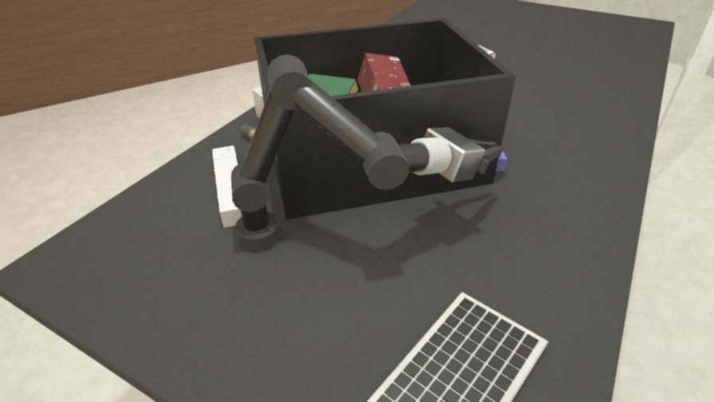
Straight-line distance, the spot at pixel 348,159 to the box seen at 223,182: 9.6 in.
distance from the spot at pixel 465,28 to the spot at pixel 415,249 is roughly 42.1 in
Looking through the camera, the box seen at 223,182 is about 34.0 in away.
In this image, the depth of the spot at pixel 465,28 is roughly 62.1 in.
